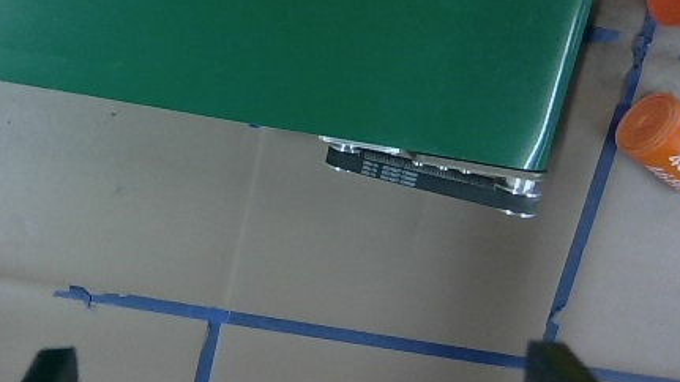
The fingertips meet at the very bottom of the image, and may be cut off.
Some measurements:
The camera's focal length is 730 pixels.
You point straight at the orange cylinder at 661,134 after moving 24.7 centimeters right and 0.7 centimeters up.
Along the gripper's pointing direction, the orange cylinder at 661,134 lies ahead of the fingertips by 29.3 centimeters.
